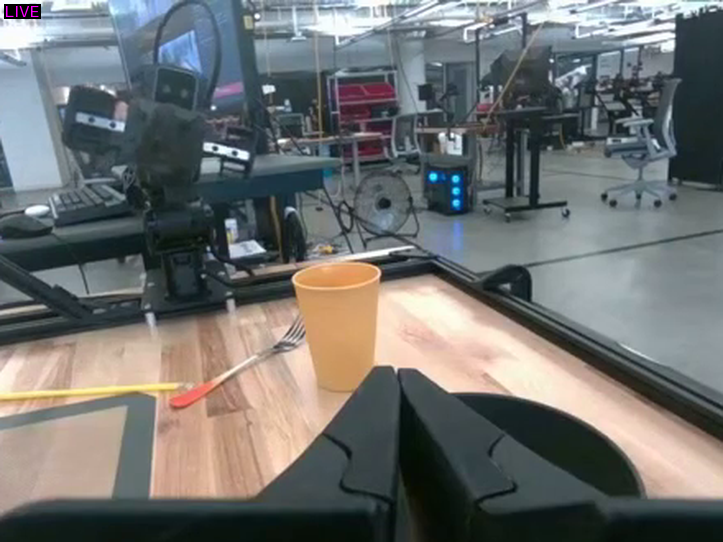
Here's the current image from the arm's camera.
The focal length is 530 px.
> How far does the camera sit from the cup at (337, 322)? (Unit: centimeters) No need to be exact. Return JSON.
{"value_cm": 47}
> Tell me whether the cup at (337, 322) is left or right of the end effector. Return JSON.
{"value": "left"}
